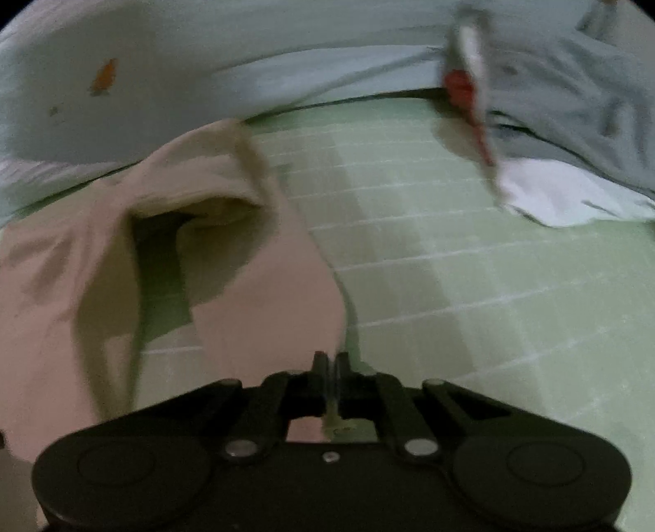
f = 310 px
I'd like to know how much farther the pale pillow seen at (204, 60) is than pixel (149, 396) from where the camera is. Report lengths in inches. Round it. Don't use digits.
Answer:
Six inches.
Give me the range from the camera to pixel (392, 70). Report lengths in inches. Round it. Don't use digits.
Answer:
Fifteen inches.
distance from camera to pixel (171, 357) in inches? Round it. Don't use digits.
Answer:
Seven inches.
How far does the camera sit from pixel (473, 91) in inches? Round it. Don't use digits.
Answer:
Twelve inches.
